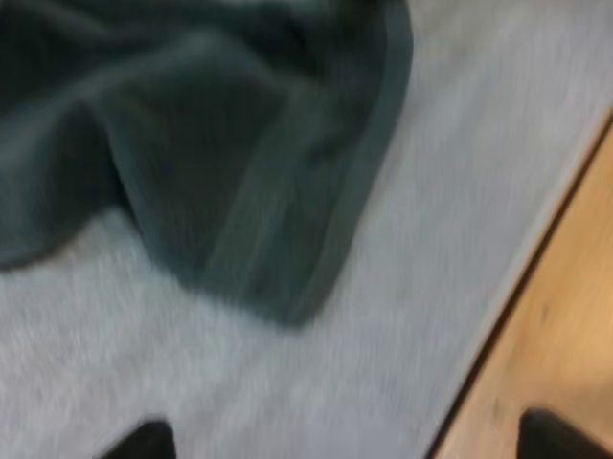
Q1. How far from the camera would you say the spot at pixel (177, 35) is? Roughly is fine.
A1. 36cm

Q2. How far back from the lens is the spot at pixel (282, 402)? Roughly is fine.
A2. 29cm

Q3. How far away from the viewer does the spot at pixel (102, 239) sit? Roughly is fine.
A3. 31cm

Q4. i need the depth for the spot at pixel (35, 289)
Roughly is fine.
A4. 30cm

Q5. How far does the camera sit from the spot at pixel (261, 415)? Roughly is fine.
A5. 29cm

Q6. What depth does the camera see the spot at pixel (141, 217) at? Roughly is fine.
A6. 31cm

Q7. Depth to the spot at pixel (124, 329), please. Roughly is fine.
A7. 30cm

